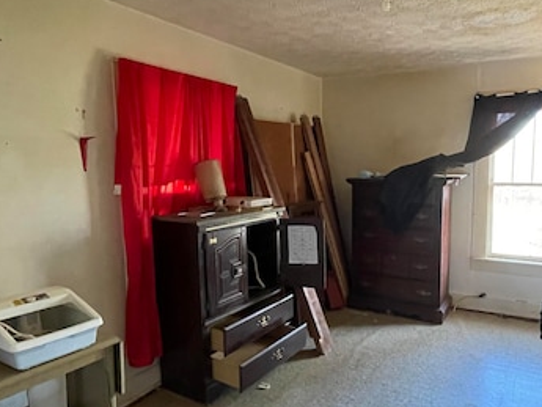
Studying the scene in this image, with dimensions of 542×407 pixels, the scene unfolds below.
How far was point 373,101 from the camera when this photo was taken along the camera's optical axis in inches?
168

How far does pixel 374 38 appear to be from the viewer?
300 cm

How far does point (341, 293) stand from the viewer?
4.14 metres

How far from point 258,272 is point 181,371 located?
2.73 ft

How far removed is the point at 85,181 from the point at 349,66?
2.55 m

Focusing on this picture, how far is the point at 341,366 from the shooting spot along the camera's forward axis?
297 cm

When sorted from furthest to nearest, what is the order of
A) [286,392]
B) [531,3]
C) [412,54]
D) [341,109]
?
[341,109], [412,54], [286,392], [531,3]

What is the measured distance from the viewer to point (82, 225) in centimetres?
255

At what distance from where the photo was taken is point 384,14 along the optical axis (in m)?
2.54

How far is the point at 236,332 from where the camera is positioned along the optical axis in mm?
2684

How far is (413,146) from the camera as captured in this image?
4055 millimetres

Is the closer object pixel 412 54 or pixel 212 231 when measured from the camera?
pixel 212 231

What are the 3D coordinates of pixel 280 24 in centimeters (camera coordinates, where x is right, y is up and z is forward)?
(9, 120, 281)

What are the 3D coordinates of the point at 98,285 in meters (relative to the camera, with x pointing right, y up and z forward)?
(-0.96, -0.47, 2.63)

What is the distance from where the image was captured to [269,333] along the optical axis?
3086 mm

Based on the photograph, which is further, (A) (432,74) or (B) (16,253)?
(A) (432,74)

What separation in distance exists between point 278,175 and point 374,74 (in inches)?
58.9

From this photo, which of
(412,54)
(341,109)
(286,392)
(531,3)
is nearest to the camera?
(531,3)

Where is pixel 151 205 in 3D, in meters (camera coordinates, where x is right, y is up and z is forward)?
(-0.71, -0.01, 2.78)

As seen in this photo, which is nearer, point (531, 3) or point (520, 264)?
point (531, 3)

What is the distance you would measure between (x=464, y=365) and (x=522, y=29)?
2429mm

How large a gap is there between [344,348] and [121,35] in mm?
2669

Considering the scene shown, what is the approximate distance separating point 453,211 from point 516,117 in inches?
41.8
